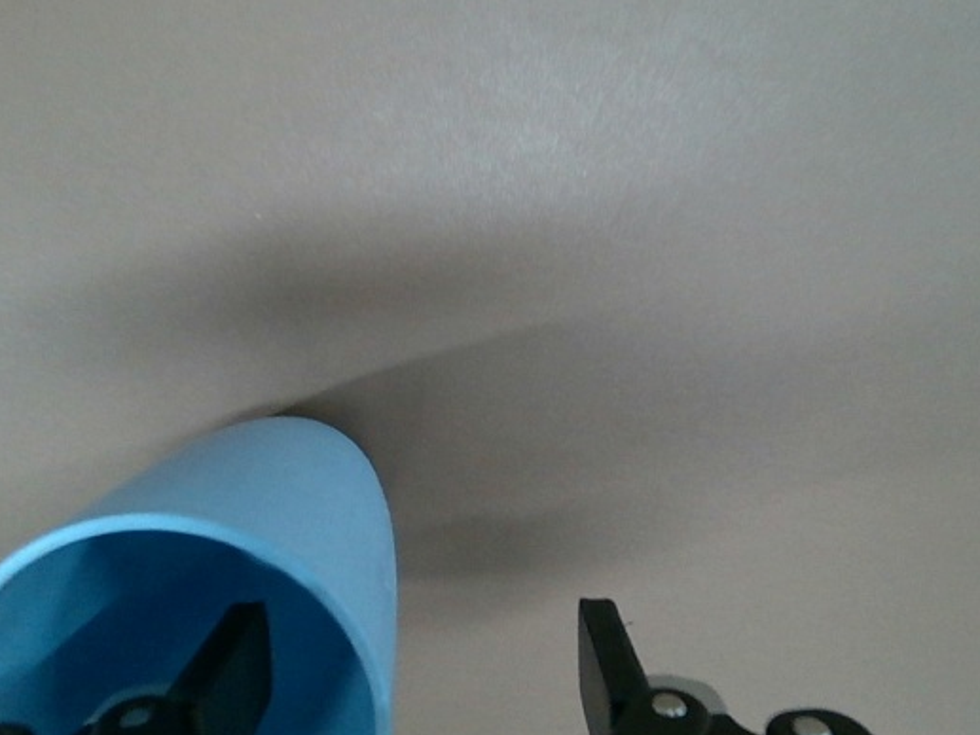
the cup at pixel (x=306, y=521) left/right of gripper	left
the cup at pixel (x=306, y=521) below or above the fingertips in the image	above
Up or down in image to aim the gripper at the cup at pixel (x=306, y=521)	up
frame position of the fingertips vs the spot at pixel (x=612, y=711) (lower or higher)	higher
